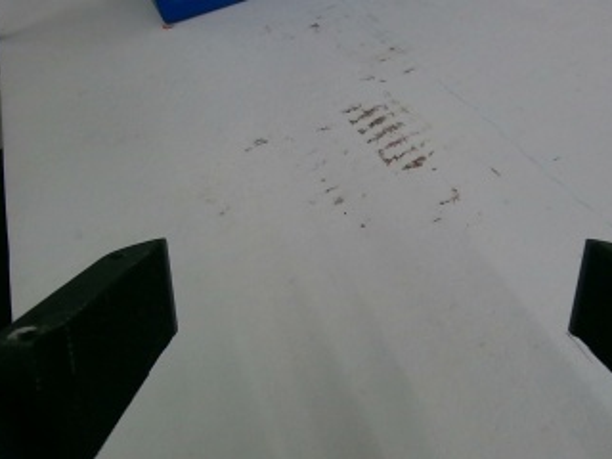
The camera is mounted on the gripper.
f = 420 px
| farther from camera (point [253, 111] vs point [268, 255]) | point [253, 111] |
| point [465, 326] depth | 193 mm |
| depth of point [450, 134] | 264 mm |
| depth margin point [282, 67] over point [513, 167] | 85 mm |
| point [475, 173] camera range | 244 mm |
